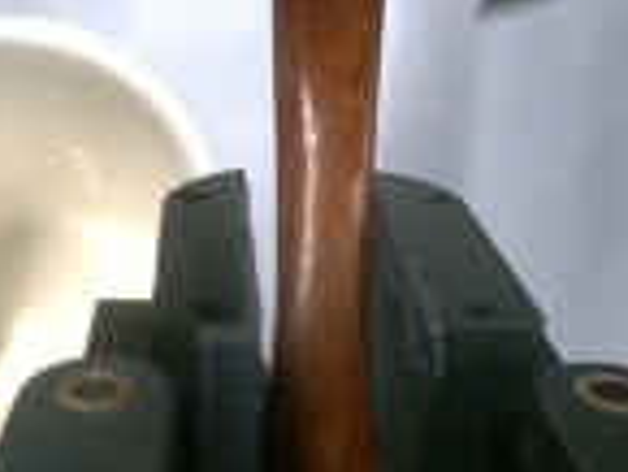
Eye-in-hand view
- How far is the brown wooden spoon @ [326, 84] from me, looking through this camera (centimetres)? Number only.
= 10.0
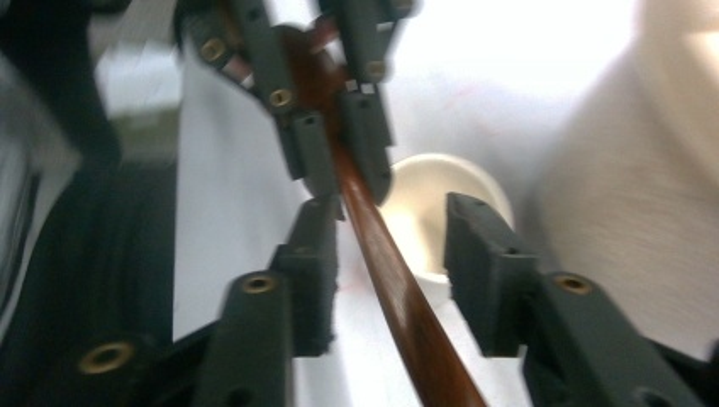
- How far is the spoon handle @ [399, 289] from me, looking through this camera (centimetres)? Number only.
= 8.8
